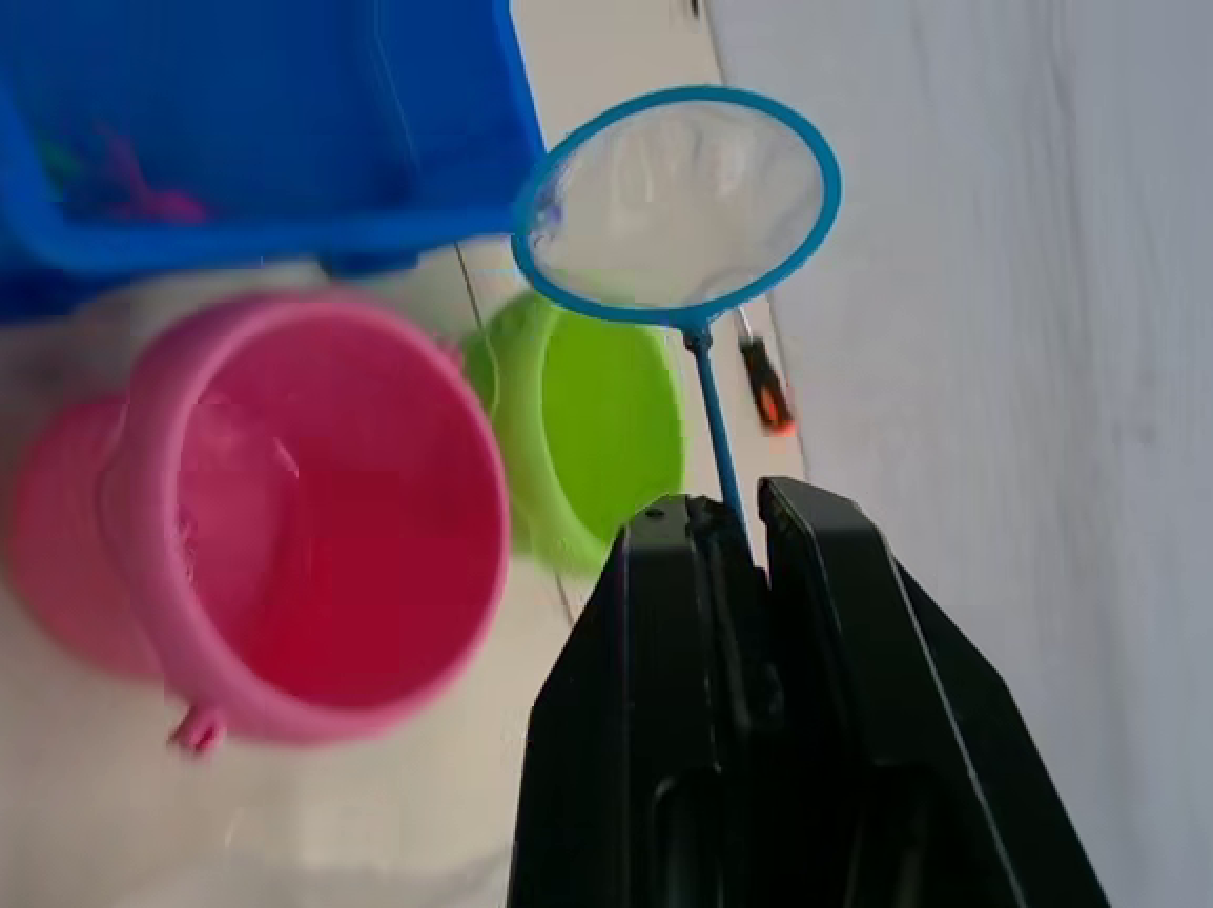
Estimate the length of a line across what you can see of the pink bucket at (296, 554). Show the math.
Real span: about 10.6 cm
Opposite edges: (141, 357), (417, 708)
Apparent span = sqrt((417 - 141)^2 + (708 - 357)^2) = 447 px
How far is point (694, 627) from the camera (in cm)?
6.5
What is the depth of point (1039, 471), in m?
0.638
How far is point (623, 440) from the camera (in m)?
0.341
